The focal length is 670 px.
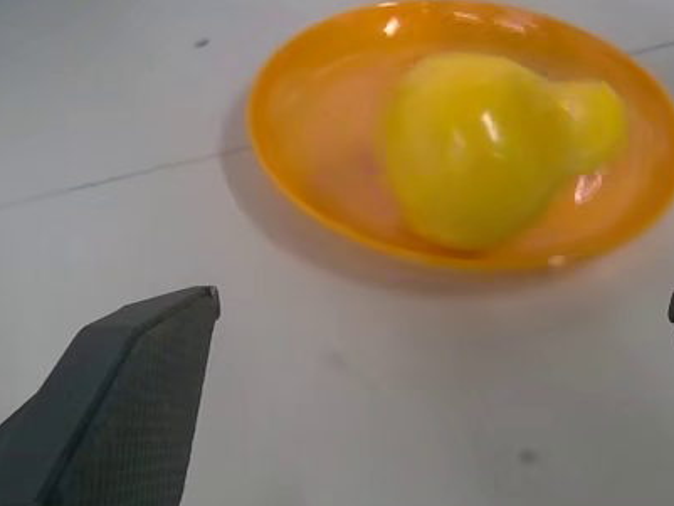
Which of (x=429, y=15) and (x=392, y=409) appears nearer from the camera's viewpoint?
(x=392, y=409)

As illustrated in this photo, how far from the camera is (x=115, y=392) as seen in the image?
7.0 centimetres

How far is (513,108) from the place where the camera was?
228 millimetres

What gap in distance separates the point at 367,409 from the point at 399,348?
1.04 inches

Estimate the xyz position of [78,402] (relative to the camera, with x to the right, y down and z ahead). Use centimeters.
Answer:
(-2.6, 1.5, 6.8)

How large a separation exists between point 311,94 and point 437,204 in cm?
12.5

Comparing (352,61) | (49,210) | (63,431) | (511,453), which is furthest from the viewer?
(352,61)

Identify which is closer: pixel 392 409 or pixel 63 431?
pixel 63 431

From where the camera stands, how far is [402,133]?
0.783 ft

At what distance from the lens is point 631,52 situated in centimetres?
37.3

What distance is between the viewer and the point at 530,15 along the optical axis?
36.0 centimetres

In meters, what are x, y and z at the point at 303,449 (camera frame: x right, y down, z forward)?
(-0.010, 0.062, 0.208)

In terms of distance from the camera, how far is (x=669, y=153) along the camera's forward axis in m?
0.286

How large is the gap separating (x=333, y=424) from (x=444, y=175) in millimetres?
93

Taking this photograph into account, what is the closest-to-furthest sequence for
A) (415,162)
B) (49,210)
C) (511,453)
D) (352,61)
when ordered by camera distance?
(511,453) < (415,162) < (49,210) < (352,61)

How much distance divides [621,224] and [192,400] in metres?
0.219

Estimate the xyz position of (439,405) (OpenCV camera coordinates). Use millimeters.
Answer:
(34, 51, 217)

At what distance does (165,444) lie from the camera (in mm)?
82

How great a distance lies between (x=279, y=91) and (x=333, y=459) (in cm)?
19.2

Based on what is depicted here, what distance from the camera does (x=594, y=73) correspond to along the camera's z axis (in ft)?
1.111

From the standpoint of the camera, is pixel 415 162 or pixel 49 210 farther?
pixel 49 210

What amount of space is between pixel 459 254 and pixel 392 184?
3.9 centimetres

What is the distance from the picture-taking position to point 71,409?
0.220 feet
